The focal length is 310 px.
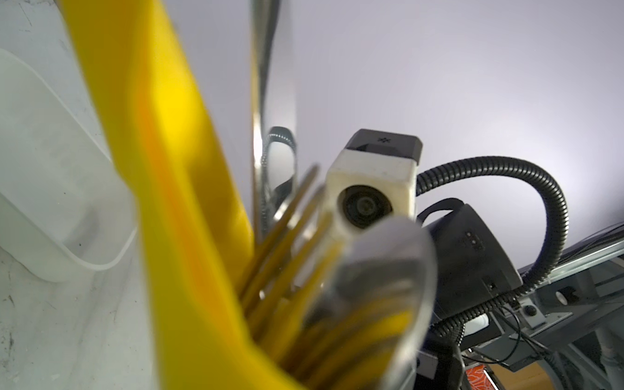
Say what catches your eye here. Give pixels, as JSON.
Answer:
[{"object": "fork", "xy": [289, 239]}, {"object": "knife", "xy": [270, 51]}, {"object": "spoon", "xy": [386, 277]}]

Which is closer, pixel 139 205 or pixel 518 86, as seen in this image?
pixel 139 205

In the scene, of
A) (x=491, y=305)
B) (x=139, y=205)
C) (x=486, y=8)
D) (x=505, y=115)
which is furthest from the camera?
(x=505, y=115)

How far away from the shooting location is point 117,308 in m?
0.392

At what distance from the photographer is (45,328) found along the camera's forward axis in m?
0.294

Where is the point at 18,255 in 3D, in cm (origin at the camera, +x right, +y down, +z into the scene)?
(-30.3, 5.8, 29.0)

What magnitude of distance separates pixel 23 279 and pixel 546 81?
0.901m

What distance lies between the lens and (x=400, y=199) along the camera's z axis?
0.122m

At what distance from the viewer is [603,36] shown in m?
0.661

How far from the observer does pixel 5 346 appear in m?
0.255

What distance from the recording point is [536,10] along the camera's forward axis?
64.7 cm

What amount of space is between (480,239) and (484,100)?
581 mm

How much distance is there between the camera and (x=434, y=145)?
0.708 m

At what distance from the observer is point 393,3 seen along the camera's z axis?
0.638 m

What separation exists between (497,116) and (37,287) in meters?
0.816

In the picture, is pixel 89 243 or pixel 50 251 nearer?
pixel 50 251

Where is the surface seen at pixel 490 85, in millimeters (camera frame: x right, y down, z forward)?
(354, -204, 680)

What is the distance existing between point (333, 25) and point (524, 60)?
37.8 cm
